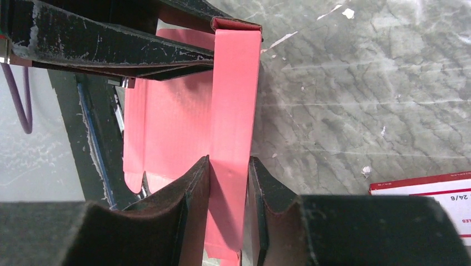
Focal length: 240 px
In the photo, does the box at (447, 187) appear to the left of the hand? no
